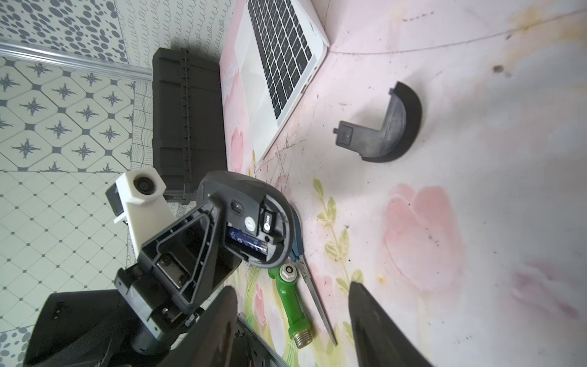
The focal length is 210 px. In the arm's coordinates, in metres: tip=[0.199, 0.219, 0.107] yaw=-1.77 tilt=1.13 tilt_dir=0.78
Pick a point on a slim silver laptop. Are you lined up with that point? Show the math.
Slim silver laptop: at (282, 43)
Spot straight below the gripper: (415, 262)
Error right in the image ~ -0.162 m
Error up in the image ~ 0.240 m
Image right, in the arm's axes = (cos(yaw), sin(yaw)) = (cos(-1.77), sin(-1.77)) = (-0.198, -0.980)
Image up, in the arm's axes = (-sin(yaw), cos(yaw)) = (0.980, -0.198)
Move = error right * image right + error up * image up = -0.162 * (-0.198, -0.980) + 0.240 * (0.980, -0.198) = (0.267, 0.111) m
New position = tip + move = (0.199, 0.219) + (0.267, 0.111) = (0.466, 0.330) m
Distance to move = sqrt(0.267**2 + 0.111**2) = 0.289 m
Lined up (within 0.02 m)? 0.289 >= 0.02, so no
